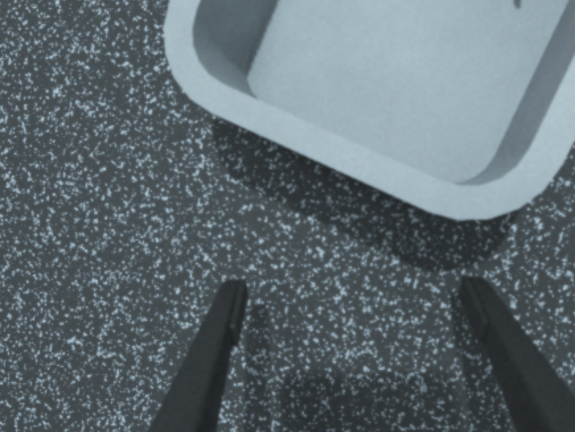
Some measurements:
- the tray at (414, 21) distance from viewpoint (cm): 12
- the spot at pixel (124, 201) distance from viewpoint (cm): 16
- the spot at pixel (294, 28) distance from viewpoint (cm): 13
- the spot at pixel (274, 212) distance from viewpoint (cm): 14
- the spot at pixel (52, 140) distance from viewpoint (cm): 17
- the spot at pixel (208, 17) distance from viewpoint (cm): 11
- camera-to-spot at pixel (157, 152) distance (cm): 15
